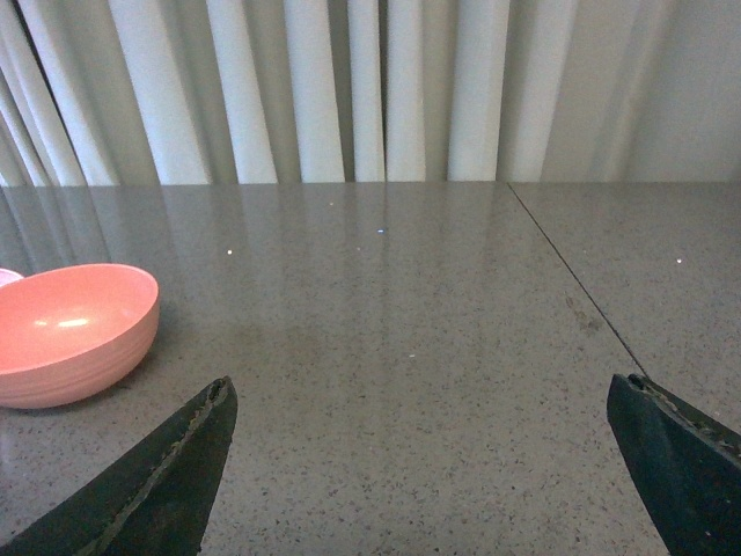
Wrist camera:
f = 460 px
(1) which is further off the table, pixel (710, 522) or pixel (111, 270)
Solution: Pixel (710, 522) is higher.
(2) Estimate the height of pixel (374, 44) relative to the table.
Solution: It's 7.5 in up.
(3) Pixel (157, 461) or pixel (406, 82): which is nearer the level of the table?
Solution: It's pixel (406, 82).
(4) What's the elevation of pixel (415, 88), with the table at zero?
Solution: It's 5.3 in up.
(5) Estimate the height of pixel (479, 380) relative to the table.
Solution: It's 0.0 in up.
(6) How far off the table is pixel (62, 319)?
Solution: It's 0.7 in up.
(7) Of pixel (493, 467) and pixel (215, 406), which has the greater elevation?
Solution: Pixel (215, 406) is higher.
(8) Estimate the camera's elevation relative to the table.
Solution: It's 9.1 in up.
